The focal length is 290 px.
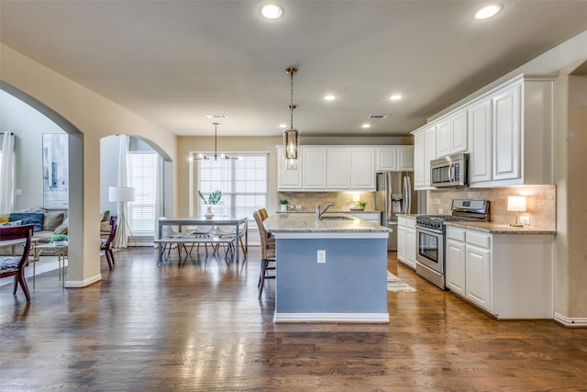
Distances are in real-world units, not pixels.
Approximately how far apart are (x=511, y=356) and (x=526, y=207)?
1.61m

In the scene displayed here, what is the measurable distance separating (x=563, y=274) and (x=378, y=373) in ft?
7.06

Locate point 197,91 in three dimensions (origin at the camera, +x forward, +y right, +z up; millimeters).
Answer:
(3955, -1306, 1425)

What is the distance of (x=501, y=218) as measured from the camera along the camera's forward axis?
355cm

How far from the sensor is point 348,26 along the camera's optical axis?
2.40 metres

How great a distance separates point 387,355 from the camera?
226 cm

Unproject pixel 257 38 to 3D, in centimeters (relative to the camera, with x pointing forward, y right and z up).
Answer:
(257, -32, 140)

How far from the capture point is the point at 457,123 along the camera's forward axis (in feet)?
12.8

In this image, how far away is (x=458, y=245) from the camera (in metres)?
3.45

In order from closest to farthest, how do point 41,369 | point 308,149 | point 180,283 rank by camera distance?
point 41,369
point 180,283
point 308,149

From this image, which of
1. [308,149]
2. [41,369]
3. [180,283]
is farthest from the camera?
[308,149]

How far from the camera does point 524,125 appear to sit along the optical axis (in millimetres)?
2830

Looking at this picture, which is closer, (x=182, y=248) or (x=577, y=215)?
(x=577, y=215)

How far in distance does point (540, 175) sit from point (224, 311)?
3.46 m

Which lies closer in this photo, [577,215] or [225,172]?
[577,215]

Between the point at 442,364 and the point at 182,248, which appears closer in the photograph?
the point at 442,364

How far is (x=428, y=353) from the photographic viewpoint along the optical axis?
229 cm

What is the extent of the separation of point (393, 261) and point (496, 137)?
298 cm

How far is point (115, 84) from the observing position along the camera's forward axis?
3.71m

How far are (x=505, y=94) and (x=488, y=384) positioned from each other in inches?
108

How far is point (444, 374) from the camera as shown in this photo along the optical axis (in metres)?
2.03

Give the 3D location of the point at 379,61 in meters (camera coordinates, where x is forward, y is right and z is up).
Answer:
(3.06, 0.90, 1.42)

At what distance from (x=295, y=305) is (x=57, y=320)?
93.3 inches
